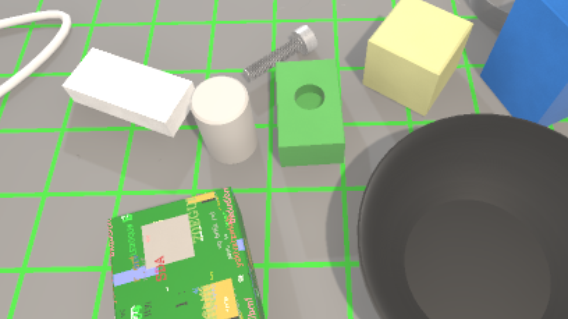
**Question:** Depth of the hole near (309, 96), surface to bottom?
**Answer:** 1 centimetre

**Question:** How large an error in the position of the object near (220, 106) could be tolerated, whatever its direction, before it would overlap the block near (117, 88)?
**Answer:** 2 centimetres

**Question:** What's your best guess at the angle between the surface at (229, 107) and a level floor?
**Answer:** 1 deg

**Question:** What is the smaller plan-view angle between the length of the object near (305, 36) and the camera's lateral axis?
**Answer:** 37 deg

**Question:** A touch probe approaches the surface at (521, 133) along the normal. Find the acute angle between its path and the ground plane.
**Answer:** 8 deg

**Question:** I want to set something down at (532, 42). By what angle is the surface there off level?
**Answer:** 90 deg

